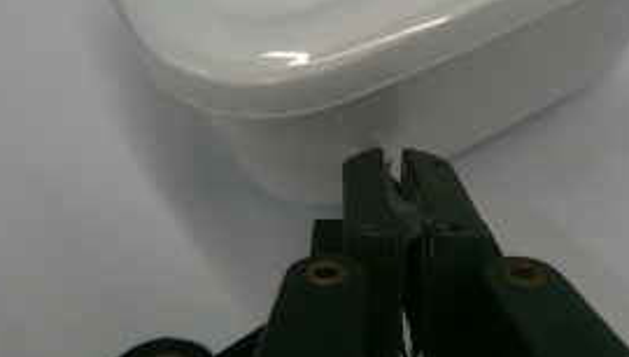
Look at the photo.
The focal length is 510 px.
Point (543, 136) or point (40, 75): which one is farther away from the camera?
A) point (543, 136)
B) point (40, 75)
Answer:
B
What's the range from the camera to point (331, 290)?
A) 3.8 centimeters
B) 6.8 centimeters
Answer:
B
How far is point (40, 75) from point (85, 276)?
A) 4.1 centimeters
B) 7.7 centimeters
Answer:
B
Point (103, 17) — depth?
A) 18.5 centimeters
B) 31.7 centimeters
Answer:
A
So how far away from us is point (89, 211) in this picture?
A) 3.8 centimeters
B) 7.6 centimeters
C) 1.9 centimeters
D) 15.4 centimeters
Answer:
D
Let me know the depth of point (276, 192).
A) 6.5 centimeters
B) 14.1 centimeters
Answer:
B
